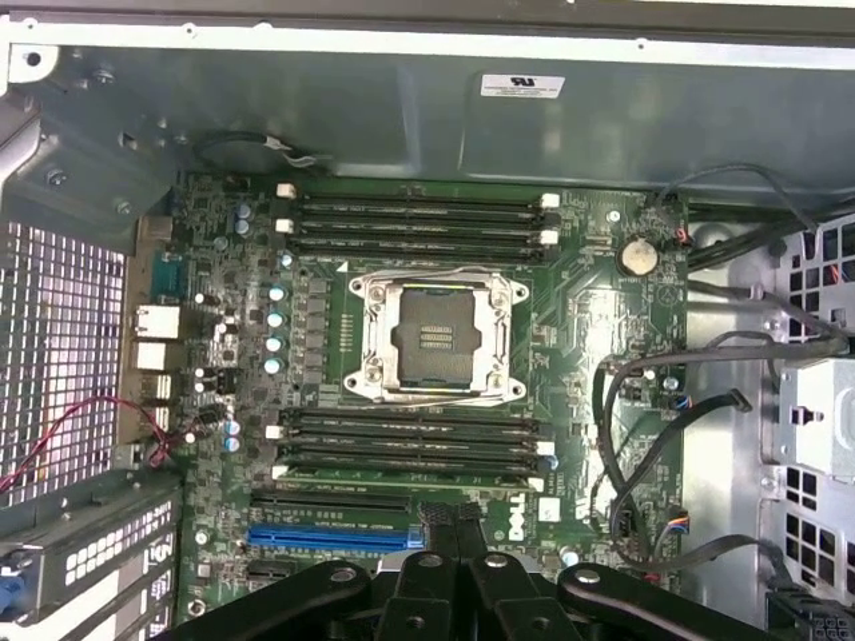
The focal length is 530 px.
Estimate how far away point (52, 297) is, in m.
0.22
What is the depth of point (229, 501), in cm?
30.4
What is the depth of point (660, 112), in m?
0.21
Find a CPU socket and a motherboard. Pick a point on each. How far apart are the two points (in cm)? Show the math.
CPU socket: at (434, 326), depth ≈ 30.3 cm
Motherboard: at (384, 347), depth ≈ 29.9 cm
Offset across the image ≈ 3.1 cm
Depth offset = 30.3 − 29.9 = 0.4 cm
Total distance = √(offset across the image² + depth offset²) = √(3.1² + 0.4²) = 3.1 cm
